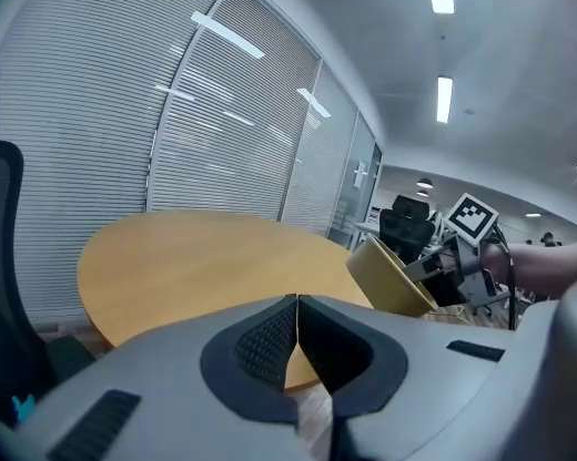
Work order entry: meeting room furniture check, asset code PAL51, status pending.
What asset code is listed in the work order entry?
The asset code listed is PAL51.

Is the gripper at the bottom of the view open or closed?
It looks closed.

Of the point at (374, 131) and the point at (151, 278), which is a longer way from the camera? Tell me briefly.
I'd go with the point at (374, 131).

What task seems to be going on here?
Moving a tan box near a table

How much further away from here is the spot located at (199, 263) than the container located at (393, 279)? No need to be exact. Tell me briefly.
Roughly 0.3 meters.

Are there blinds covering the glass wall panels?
Yes, there are.

Quick sanity check: the point at (299, 141) more than 2 meters out from the camera?
Nope

hey which is further back, the point at (266, 146) or the point at (296, 149)
Tell me briefly.
The farther one is the point at (296, 149).

